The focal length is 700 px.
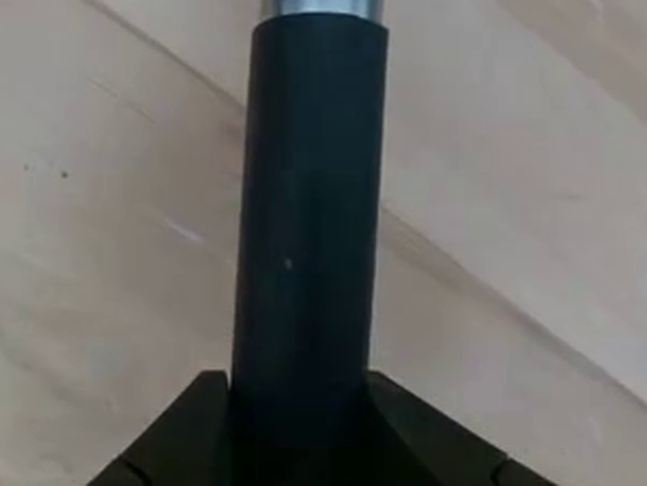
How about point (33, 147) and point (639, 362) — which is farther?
point (639, 362)

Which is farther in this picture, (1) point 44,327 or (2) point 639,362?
(2) point 639,362

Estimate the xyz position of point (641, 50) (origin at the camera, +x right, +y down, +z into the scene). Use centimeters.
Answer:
(6.6, -4.0, 15.8)

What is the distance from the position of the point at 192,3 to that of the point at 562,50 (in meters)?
0.077

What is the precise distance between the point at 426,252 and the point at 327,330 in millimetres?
59

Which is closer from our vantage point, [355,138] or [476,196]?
[355,138]

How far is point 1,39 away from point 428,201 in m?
0.093

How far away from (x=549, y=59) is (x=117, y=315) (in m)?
0.104

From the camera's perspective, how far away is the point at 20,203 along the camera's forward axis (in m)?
0.135

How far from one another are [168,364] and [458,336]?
0.063 metres

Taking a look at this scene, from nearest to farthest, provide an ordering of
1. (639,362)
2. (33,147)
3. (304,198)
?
1. (304,198)
2. (33,147)
3. (639,362)

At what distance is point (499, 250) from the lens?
15.5 centimetres

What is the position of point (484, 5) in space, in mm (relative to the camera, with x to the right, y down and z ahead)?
(32, -48, 151)

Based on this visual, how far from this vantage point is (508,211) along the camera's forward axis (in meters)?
0.155

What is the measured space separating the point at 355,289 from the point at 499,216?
0.064 m

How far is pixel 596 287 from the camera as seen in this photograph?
160 mm

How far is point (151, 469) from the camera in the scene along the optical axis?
0.229 feet

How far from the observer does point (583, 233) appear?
0.159m

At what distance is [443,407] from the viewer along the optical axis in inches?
6.13

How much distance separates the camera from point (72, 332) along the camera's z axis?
0.139m

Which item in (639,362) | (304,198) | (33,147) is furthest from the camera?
(639,362)

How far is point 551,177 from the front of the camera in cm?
15.6

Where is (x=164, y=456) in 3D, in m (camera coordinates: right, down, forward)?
(-0.017, 0.023, 0.073)
